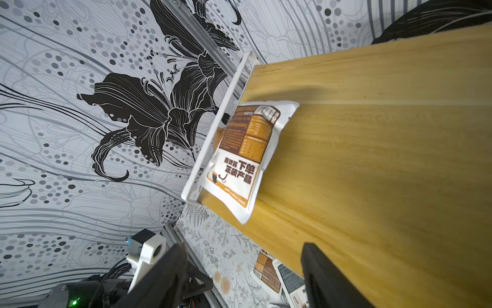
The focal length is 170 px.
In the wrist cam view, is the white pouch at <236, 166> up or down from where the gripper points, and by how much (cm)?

0.2 centimetres up

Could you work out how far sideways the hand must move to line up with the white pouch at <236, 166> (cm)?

0.8 centimetres left

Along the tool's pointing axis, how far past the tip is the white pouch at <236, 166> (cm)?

8.4 centimetres

